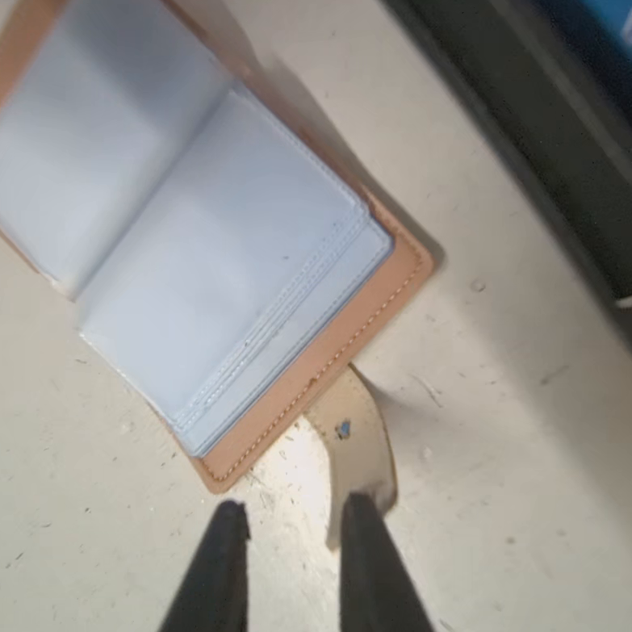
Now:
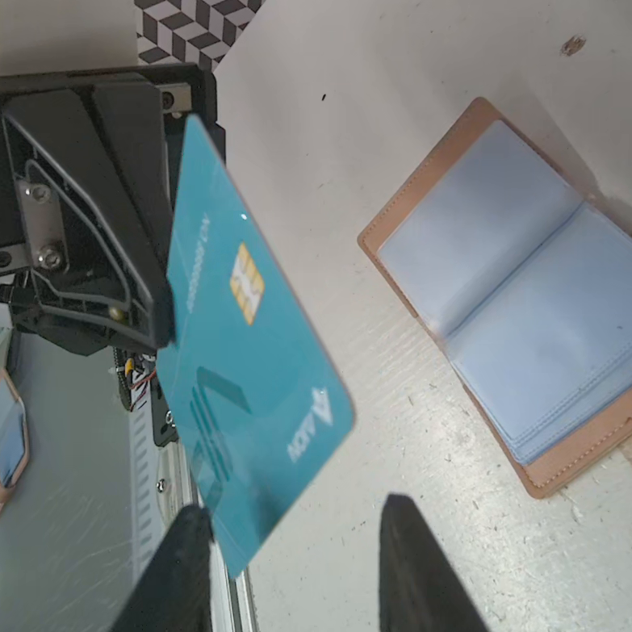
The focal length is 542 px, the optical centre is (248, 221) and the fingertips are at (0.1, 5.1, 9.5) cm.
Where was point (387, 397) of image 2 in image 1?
[23, 384]
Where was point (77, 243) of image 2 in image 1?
out of view
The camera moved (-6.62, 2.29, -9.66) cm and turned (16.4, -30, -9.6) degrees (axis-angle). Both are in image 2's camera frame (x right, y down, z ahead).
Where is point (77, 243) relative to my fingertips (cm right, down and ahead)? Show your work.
Match in image 1: out of view, so can't triangulate
Depth ~ 17.0 cm
Right of the camera = (x - centre x) * depth / focal length = (77 - 248) * 17.0 / 542 = -5.4 cm
Down from the camera = (y - centre y) * depth / focal length = (243 - 221) * 17.0 / 542 = 0.7 cm
From the fingertips = (right, down, depth) - fingertips = (-5.4, 0.7, 17.0) - (0.1, 5.1, 9.5) = (-5.5, -4.4, 7.5) cm
Between the fingers? no
